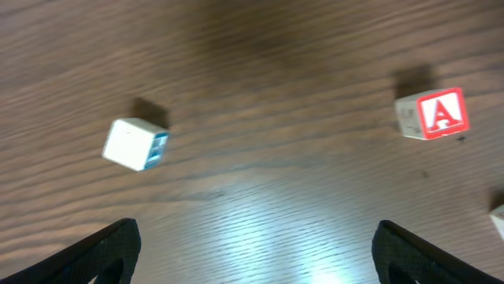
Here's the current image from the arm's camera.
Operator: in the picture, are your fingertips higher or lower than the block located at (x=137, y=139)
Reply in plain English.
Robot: The fingertips are lower in the picture.
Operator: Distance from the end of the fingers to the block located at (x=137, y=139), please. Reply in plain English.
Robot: Distance from the fingertips to the block located at (x=137, y=139): 12.7 cm.
